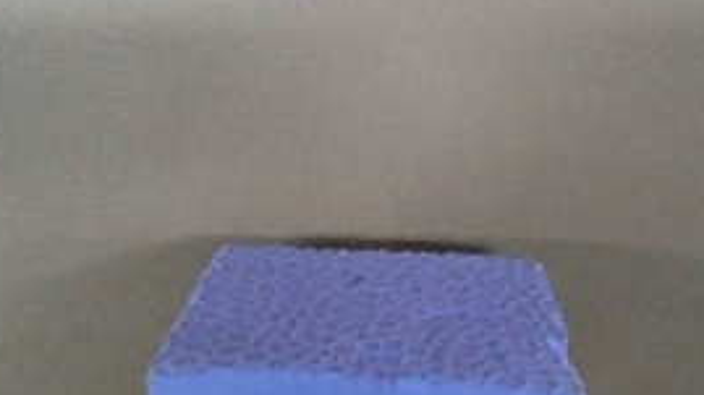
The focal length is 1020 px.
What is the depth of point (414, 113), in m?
0.201
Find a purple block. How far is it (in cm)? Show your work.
Pixel: (312, 367)
Edges: (155, 364), (574, 372)
Span in pixels = √((574 − 155)² + (372 − 364)²) = 419 px
Real span ≈ 5.5 cm
Depth = focal length × real span / span in pixels = 1020 × 5.5 / 419 = 13.4 cm
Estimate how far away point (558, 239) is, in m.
0.209
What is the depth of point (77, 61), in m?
0.195
